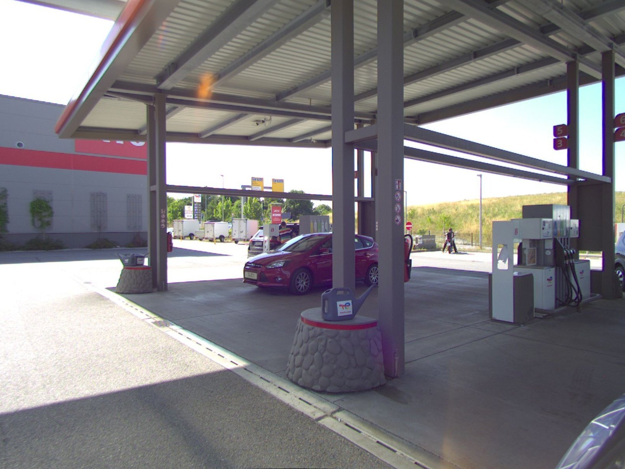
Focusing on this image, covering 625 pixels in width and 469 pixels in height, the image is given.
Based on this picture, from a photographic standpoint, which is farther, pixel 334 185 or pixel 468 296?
pixel 468 296

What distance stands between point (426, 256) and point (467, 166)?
1761cm

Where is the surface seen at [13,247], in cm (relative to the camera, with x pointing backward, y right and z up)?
(-2251, -1806, -75)

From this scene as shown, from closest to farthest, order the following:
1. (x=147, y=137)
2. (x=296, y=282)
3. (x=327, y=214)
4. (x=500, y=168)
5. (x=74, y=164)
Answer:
(x=500, y=168) < (x=296, y=282) < (x=147, y=137) < (x=327, y=214) < (x=74, y=164)

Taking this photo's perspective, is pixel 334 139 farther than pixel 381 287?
No

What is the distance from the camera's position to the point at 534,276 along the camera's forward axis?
705cm

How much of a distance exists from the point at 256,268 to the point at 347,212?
16.4 ft

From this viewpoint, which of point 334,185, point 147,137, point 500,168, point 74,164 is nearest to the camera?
point 334,185

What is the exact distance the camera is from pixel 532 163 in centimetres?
643

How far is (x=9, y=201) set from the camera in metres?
22.8

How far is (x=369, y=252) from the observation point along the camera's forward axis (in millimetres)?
10701

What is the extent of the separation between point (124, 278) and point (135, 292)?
0.43 metres

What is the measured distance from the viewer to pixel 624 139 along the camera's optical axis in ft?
30.0

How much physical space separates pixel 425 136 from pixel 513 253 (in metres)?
3.28

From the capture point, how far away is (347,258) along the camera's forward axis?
4.51 metres

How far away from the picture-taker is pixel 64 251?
2391cm

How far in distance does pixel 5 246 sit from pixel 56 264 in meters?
10.2

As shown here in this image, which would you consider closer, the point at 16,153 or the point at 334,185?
the point at 334,185

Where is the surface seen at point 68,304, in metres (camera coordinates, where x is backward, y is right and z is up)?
(-7.54, -4.89, -1.34)

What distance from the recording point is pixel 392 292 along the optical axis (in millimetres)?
9806

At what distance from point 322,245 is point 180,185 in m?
4.17

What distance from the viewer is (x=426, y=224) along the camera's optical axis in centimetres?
5689

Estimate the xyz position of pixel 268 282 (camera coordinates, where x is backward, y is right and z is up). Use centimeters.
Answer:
(-888, -102, -106)
